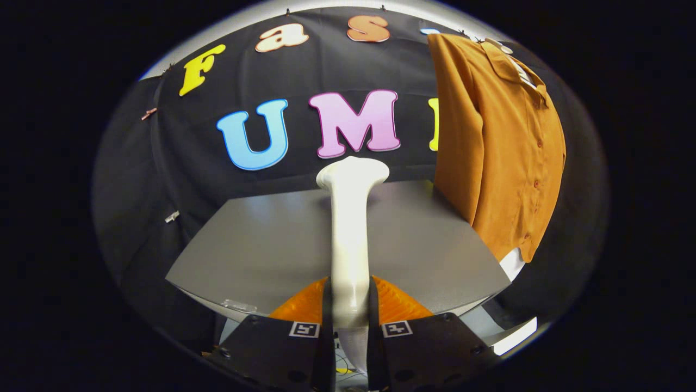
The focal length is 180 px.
Of the point at [223, 249] and the point at [435, 301], the more distant from the viewpoint is the point at [223, 249].
Relative to the camera, the grey table at [260, 245] sits at a depth of 25.4 centimeters.
With the point at [474, 278] set to zero depth, the point at [209, 252] sits at 7.6 centimeters.
In this image, the depth of the point at [472, 156] is roughly 19.9 centimeters.
The difference in camera distance, the point at [349, 98] minus the point at [460, 221], is 33.5 centimeters.
A string stretched from the point at [474, 278] to the point at [435, 301] would measure 6.2 centimeters.
The 3D distance between the grey table at [260, 245] and the point at [223, 249] comes to 8.0 centimeters.
